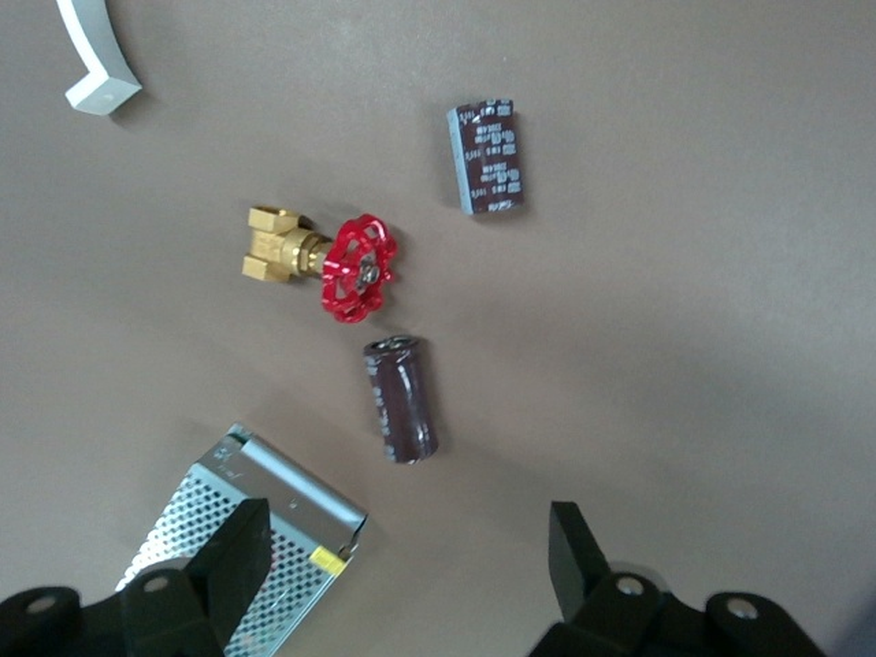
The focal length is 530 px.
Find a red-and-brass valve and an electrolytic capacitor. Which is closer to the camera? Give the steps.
Red-and-brass valve: at (351, 263), depth: about 23.6 cm
Electrolytic capacitor: at (393, 359), depth: about 26.3 cm
Compare the depths: 23.6 < 26.3
Closer: red-and-brass valve
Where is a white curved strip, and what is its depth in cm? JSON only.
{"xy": [111, 82], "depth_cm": 25.0}
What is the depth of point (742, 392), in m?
0.27
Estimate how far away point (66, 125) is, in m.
0.28
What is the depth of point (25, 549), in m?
0.36
